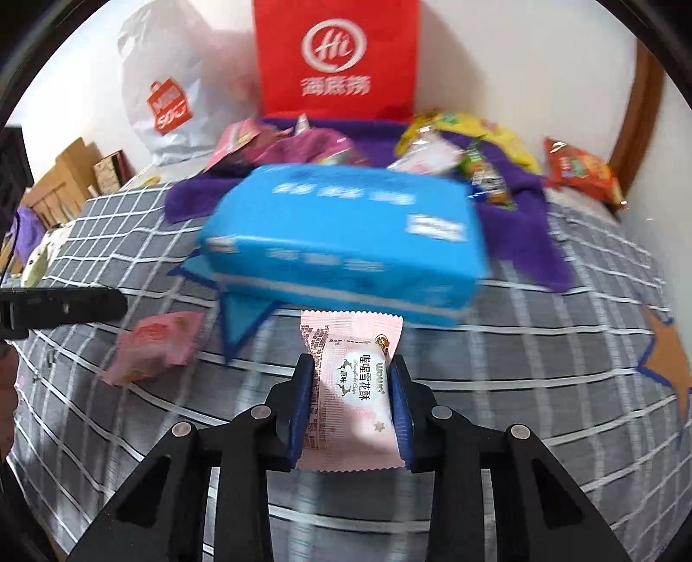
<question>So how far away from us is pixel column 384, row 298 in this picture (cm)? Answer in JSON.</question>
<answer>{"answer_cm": 14.1}</answer>
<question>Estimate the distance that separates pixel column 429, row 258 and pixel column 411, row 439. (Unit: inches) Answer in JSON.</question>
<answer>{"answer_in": 3.1}</answer>
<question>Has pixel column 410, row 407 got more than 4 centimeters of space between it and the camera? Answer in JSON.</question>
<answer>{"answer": true}</answer>
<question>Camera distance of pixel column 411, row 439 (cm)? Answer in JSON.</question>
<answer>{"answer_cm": 7.0}</answer>
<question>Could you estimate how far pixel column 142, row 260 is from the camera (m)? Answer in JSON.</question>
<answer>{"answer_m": 0.198}</answer>
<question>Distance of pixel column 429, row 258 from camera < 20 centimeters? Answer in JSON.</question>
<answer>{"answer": true}</answer>
